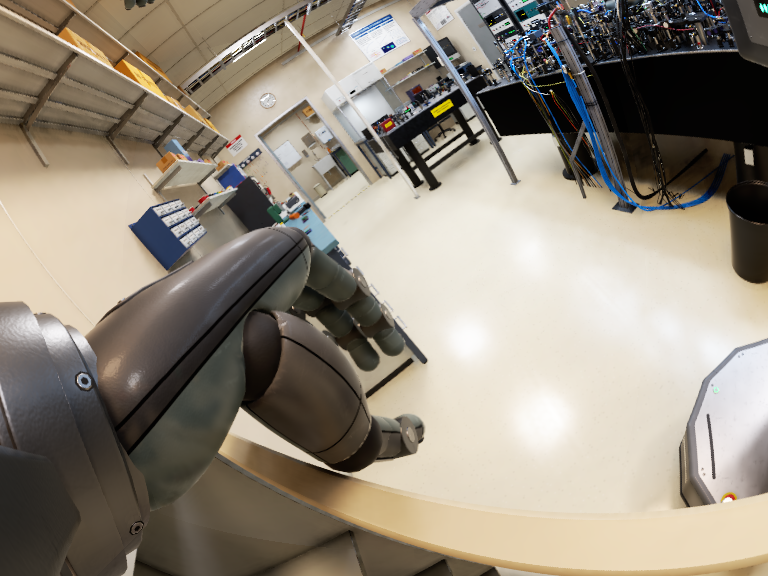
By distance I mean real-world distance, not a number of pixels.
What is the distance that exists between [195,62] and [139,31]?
1445 millimetres

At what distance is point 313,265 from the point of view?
151 mm

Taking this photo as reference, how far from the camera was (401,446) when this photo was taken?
0.141 metres

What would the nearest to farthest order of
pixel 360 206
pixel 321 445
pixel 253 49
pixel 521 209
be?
1. pixel 321 445
2. pixel 521 209
3. pixel 253 49
4. pixel 360 206

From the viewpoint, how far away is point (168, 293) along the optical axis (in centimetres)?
6.9

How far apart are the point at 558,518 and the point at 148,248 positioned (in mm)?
1649

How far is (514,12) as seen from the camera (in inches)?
123.55

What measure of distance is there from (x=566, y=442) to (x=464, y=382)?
61.1 cm

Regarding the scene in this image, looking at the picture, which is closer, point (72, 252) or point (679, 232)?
point (72, 252)

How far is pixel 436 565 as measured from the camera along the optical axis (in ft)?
1.938

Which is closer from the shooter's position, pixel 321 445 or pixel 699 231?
pixel 321 445

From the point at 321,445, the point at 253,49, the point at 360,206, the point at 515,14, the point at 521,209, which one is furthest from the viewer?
the point at 360,206

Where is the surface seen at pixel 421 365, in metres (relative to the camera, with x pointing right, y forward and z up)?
(0.208, 1.811, -0.431)

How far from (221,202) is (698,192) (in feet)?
12.195

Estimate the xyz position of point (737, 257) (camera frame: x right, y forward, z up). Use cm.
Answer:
(148.1, 82.5, 12.8)

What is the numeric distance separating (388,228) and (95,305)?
3255mm

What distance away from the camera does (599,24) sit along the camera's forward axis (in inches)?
42.05

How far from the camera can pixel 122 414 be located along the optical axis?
0.045 metres

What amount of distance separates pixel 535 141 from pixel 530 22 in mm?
1868

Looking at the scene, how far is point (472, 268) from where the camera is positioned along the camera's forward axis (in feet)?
7.230

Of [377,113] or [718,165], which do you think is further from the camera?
[377,113]

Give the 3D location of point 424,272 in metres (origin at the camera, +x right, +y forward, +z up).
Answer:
(0.312, 2.552, 0.119)

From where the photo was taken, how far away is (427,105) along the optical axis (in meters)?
3.467
